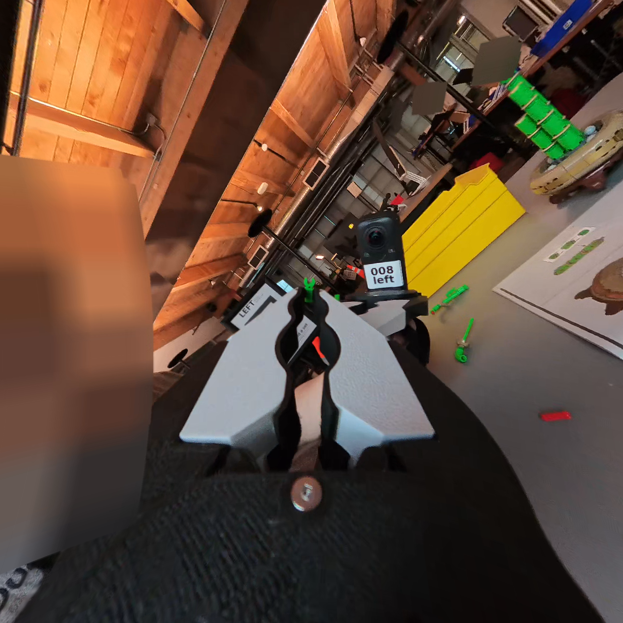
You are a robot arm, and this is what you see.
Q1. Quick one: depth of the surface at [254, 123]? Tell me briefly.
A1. Roughly 8.6 feet from the viewpoint.

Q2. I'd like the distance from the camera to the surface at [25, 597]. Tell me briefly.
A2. About 0.7 feet from the camera.

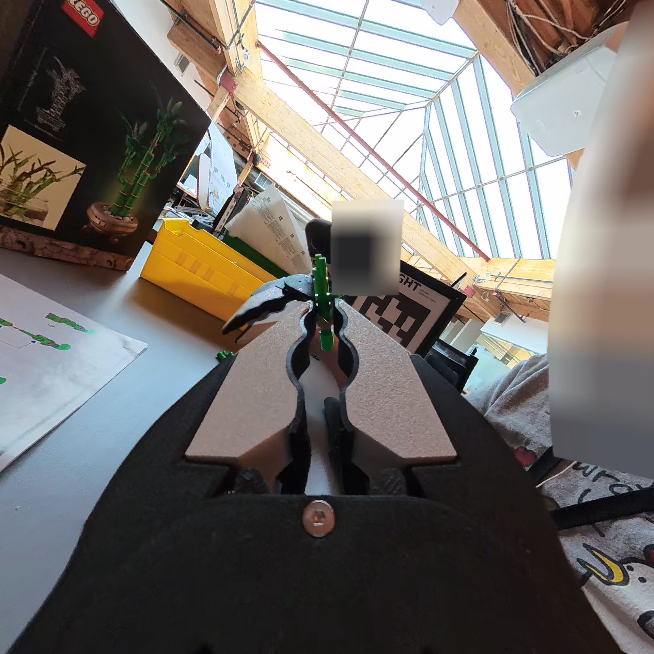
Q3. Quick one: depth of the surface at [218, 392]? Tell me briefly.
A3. Roughly 0.3 feet from the viewpoint.

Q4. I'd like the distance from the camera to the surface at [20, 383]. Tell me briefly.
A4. About 0.6 feet from the camera.

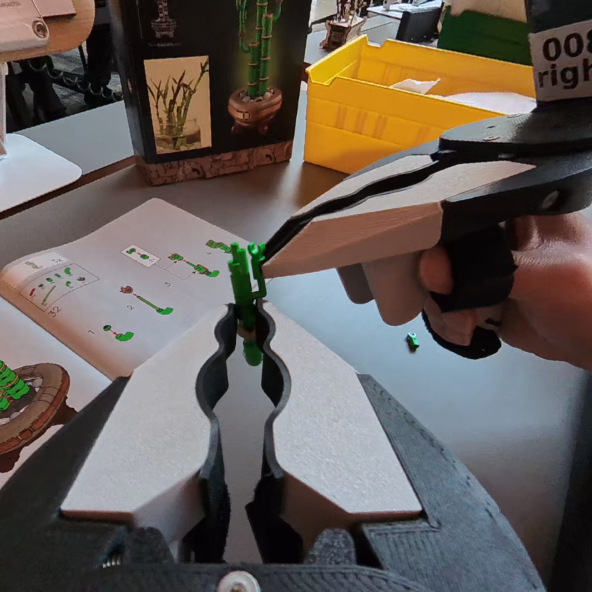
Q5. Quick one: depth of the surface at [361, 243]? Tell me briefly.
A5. Roughly 0.5 feet from the viewpoint.

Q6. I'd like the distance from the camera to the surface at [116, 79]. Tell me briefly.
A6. About 8.5 feet from the camera.

